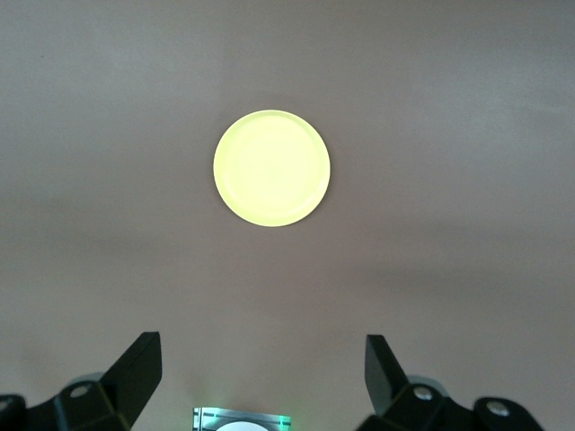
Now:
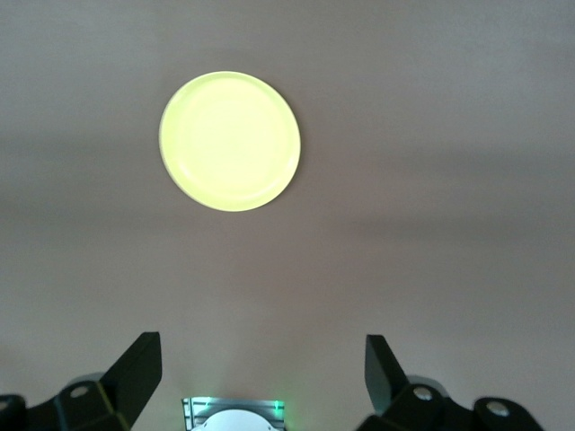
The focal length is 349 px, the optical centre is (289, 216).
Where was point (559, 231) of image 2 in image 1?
[544, 265]
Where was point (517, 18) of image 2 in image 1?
[506, 89]
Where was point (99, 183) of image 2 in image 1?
[152, 193]
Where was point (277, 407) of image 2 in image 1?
[282, 423]
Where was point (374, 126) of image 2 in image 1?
[391, 163]
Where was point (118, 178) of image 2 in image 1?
[170, 190]
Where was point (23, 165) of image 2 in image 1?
[90, 173]
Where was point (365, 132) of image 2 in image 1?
[383, 168]
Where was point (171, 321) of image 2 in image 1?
[194, 326]
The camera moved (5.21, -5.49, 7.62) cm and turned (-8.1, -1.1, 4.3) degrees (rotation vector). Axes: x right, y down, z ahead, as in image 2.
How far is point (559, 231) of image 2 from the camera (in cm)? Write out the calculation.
Same point in image 1: (544, 265)
Lens distortion: small
With the camera's turn undone = (544, 265) rotated by (8.1, 1.1, -4.3) degrees = (554, 196)
Parallax in y = 196 - 231 = -35 px
Pixels from centre = 196 - 216 = -20 px
Depth = (focal length · move down - pixels from centre · move ahead) / parallax = (349 · (-5.49) - (-20) · 7.62) / (-35) = (-1916.01 - (-152.4)) / (-35) = -1763.61 / (-35) = 50.4 cm
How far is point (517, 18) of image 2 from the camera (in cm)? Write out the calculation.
Same point in image 1: (506, 89)
Lens distortion: small
With the camera's turn undone = (506, 89) rotated by (8.1, 1.1, -4.3) degrees = (518, 10)
Parallax in y = 10 - 18 = -8 px, too small to triangulate
Estimated depth ≈ 41.0 cm
